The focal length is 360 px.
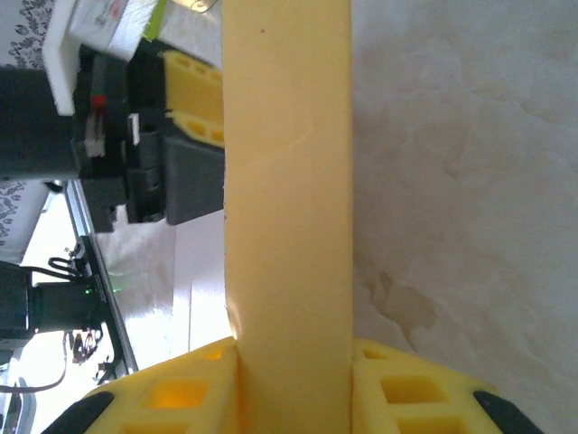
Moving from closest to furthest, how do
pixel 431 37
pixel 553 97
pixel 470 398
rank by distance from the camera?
pixel 470 398
pixel 553 97
pixel 431 37

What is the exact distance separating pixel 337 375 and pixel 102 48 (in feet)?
0.51

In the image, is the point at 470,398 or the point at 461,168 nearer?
the point at 470,398

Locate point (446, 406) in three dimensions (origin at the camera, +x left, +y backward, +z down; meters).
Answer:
(-0.027, -0.060, 0.032)

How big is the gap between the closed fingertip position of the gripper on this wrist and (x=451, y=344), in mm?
122

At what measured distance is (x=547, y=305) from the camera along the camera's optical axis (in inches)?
6.11

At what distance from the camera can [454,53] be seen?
0.19 m

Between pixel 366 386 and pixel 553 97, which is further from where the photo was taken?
pixel 553 97

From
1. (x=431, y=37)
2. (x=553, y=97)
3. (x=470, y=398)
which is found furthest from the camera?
(x=431, y=37)

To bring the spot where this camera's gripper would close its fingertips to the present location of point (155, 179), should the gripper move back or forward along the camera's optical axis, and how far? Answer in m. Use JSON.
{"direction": "forward", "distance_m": 0.081}

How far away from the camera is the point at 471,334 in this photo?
0.570ft

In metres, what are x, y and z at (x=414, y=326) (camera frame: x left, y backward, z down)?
(-0.068, -0.193, 0.058)

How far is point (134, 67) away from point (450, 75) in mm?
175

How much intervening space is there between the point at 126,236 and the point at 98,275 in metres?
0.09

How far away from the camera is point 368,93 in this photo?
22.6cm

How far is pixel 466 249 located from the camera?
7.06 inches

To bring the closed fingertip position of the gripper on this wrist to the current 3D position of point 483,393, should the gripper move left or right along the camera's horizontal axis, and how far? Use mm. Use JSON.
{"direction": "right", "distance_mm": 34}

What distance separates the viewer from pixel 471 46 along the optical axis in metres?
0.19

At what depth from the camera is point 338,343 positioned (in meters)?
0.07

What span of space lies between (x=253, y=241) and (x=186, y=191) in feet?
0.37

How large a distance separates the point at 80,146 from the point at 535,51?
0.21 m

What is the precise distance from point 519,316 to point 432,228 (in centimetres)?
5.8

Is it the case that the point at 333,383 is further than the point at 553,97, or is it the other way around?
the point at 553,97

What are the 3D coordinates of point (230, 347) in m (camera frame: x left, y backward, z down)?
(0.013, -0.082, 0.029)

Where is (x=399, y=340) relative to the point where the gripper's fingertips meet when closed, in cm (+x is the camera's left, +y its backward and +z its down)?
(-6.1, -10.4, 3.1)

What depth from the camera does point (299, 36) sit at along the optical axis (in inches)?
2.98

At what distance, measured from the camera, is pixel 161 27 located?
422 mm
